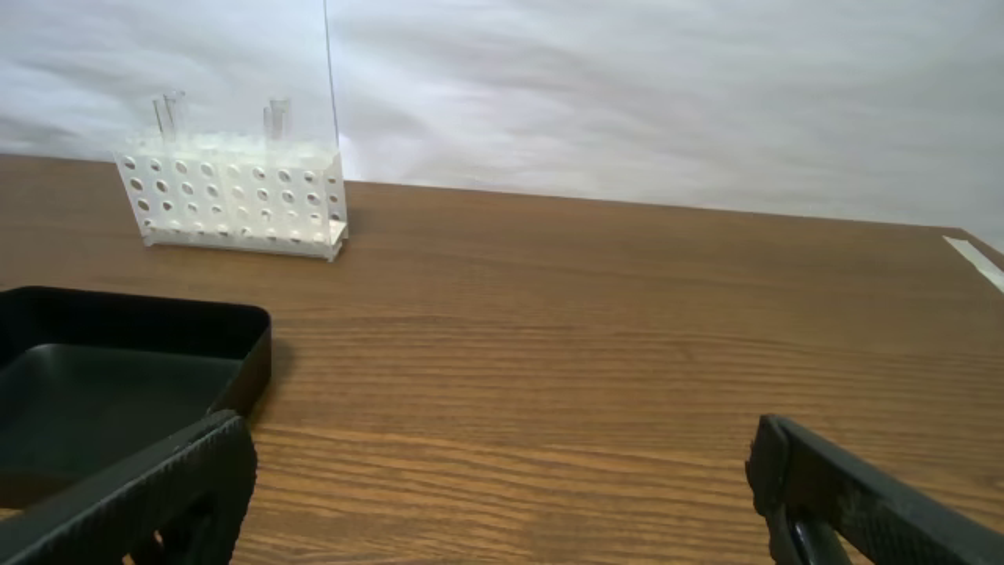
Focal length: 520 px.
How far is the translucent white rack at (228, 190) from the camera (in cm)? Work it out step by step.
Physical size ~ 18.7 cm
Edge pixels: (118, 165), (342, 183)
Size in pixels = sqrt((342 - 118)**2 + (183 - 165)**2) = 225 px
Depth = focal length * physical size / size in pixels = 520 * 18.7 / 225 = 43.2 cm
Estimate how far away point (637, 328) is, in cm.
41.7
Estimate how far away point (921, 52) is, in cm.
53.2
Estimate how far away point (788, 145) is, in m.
0.587
